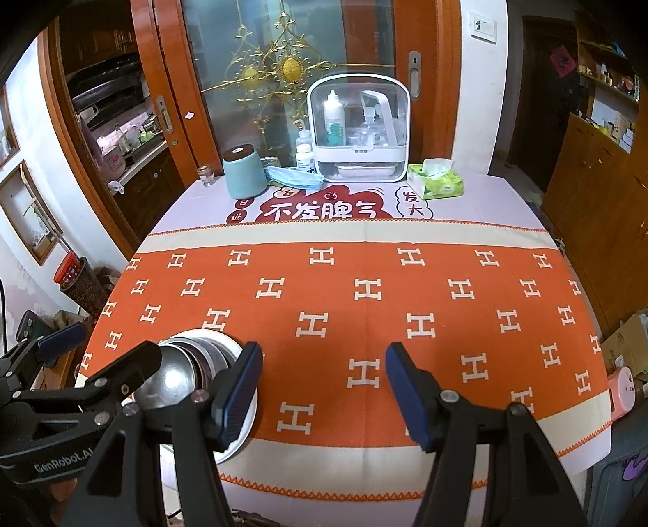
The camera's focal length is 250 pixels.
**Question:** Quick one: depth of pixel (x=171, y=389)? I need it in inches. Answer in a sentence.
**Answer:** The distance between the lens and pixel (x=171, y=389) is 9.6 inches.

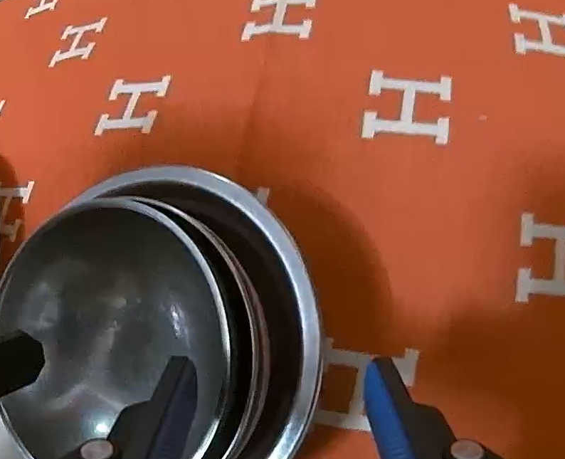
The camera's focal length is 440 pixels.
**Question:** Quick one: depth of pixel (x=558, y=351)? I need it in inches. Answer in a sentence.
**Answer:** The distance between the lens and pixel (x=558, y=351) is 6.6 inches.

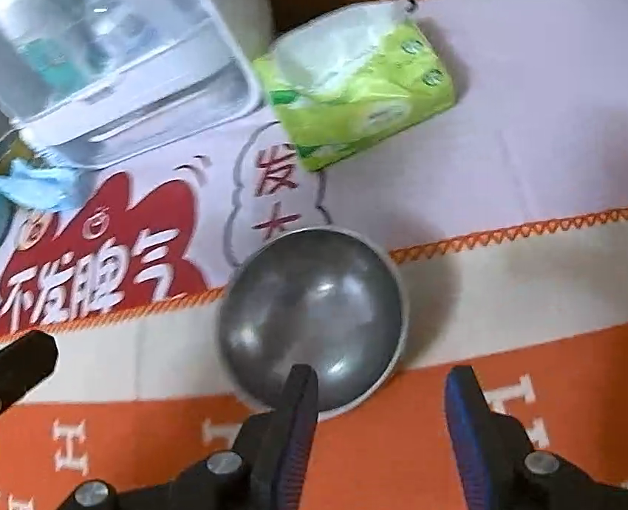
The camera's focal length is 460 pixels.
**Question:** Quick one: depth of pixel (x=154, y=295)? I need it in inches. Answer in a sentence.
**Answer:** The distance between the lens and pixel (x=154, y=295) is 14.3 inches.

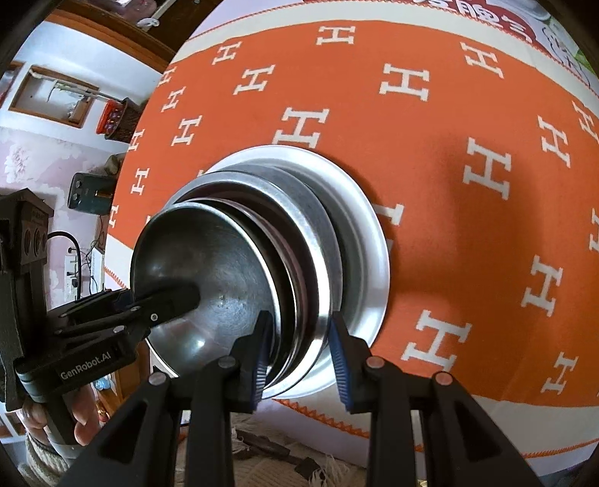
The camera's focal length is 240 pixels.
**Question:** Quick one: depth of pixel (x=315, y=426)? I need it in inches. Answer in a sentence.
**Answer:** The distance between the lens and pixel (x=315, y=426) is 6.9 inches.

